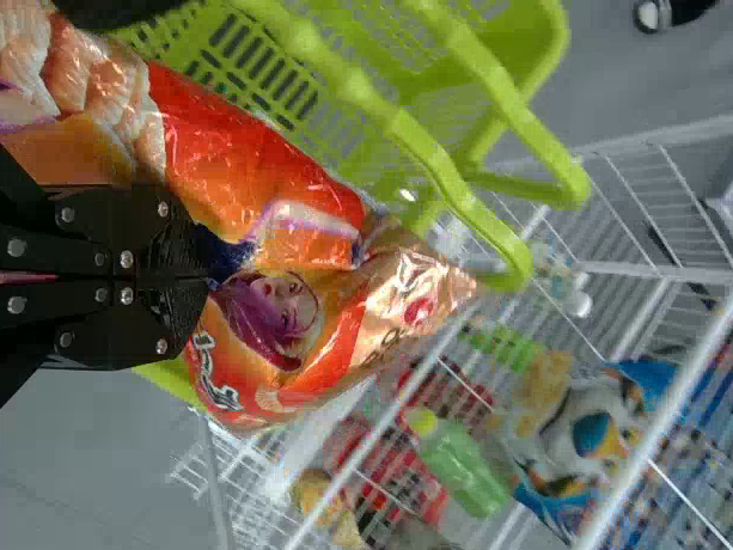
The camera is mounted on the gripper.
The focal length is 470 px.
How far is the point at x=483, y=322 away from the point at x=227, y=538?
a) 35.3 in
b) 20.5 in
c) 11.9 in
b

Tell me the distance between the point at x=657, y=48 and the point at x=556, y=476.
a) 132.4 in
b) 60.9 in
b

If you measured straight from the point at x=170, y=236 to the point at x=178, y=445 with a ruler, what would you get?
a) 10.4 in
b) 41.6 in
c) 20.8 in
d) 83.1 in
b

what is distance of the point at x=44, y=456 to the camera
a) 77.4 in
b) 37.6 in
b

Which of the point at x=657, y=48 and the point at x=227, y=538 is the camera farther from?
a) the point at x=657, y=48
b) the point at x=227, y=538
a

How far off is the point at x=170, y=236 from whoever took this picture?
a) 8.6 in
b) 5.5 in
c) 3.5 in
b

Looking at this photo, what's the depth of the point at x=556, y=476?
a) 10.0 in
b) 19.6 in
b

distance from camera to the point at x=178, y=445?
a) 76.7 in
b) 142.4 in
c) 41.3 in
c

